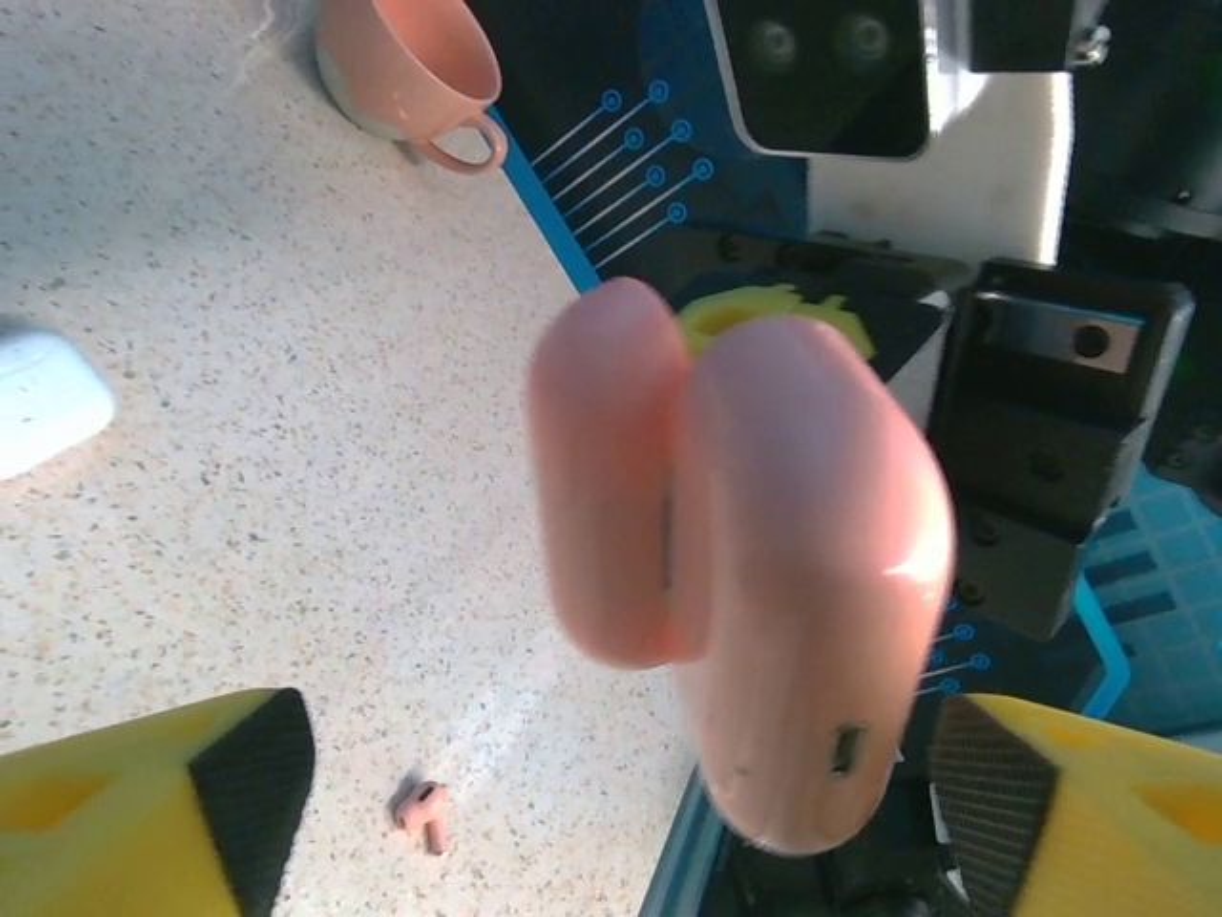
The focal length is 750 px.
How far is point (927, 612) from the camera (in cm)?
6.5
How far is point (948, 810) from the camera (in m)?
0.091
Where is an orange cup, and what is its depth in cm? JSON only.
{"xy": [409, 67], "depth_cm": 43.8}
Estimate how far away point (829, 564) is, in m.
0.062
